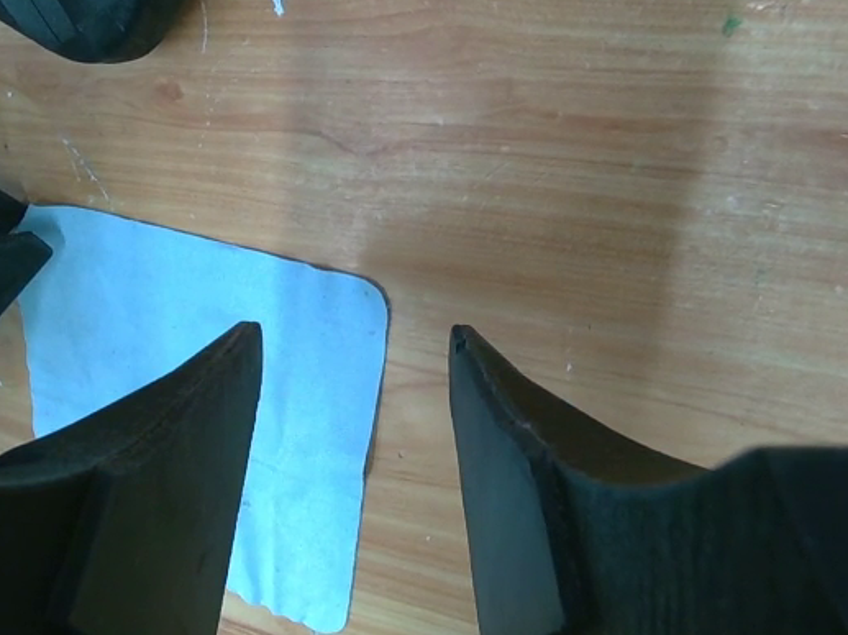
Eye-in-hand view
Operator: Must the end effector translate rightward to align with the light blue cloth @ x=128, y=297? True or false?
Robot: False.
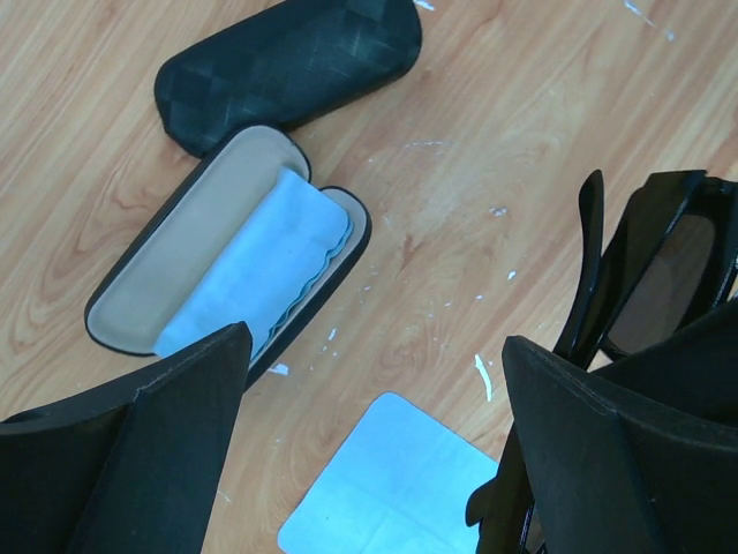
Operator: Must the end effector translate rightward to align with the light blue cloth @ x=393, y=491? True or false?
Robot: True.
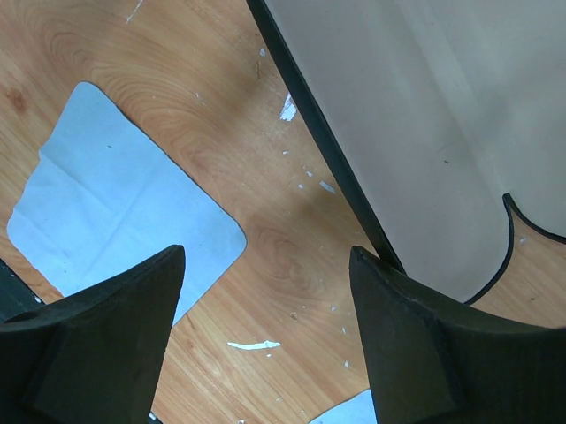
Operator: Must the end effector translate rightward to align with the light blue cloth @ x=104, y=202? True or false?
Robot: False.
